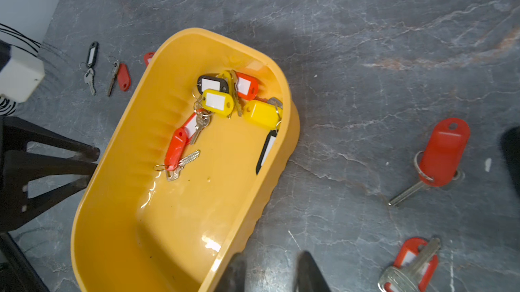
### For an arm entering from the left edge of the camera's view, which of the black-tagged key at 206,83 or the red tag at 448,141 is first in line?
the black-tagged key

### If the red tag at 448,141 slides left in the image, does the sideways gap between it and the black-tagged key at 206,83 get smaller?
yes

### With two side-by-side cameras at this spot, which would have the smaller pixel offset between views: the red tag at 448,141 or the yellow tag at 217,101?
the yellow tag

